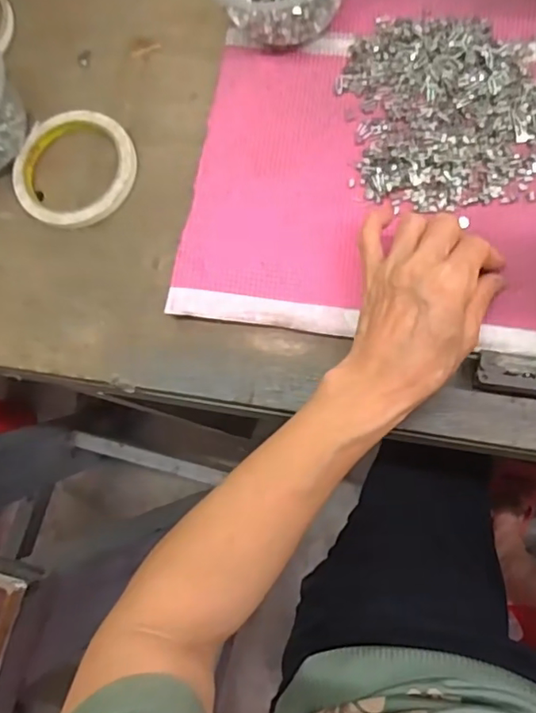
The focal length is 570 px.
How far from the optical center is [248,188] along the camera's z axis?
1.437 feet

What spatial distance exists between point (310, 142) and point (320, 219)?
0.211 feet

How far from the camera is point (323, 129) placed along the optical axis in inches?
17.14

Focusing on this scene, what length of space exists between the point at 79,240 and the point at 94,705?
324 millimetres

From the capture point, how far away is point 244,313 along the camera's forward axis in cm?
41.5

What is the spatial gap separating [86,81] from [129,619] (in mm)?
425

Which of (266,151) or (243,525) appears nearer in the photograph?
(243,525)

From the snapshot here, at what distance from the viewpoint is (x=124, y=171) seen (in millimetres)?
468

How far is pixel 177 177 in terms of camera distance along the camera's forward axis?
458 mm

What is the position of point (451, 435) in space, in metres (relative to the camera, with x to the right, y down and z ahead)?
(0.127, 0.054, 0.375)

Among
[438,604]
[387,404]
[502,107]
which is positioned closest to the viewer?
[387,404]

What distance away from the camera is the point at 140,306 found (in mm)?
447

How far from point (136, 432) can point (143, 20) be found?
2.441 ft

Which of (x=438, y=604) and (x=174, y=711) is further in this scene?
(x=438, y=604)

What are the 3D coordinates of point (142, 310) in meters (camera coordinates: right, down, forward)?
(-0.092, -0.035, 0.446)

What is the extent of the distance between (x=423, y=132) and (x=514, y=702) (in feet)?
1.353

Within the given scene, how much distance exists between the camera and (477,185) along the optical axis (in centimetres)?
39.3

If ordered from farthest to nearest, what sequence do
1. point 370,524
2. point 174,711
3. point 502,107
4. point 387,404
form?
1. point 370,524
2. point 502,107
3. point 387,404
4. point 174,711

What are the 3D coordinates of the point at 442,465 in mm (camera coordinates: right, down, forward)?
(181, 112, 562)

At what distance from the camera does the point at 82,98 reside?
0.502m

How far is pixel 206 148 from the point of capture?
0.454 metres

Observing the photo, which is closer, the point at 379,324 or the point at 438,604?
the point at 379,324

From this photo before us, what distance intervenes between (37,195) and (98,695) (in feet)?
1.210
